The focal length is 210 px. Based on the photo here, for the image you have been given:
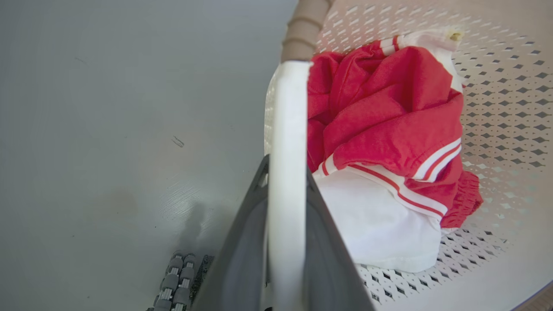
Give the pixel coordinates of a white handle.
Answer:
[287,108]

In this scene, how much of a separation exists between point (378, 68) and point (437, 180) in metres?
0.10

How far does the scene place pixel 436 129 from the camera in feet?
0.48

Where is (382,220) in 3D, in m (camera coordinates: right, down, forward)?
(0.085, 0.057, 0.167)

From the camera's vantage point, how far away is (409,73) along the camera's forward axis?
16.6cm

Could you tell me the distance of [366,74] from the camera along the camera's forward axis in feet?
0.62

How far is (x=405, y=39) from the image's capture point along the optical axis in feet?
0.58

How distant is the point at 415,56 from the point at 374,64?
1.33 inches

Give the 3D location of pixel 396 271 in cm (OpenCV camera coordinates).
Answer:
(10.2, 10.4, 17.5)

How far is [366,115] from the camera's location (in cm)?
16.1

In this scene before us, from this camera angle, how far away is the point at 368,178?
16.9cm

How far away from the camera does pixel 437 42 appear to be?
17.7 cm

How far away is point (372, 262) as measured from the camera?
171 mm

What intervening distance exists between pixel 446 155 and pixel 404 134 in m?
0.04

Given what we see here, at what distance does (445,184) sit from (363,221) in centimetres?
7.0
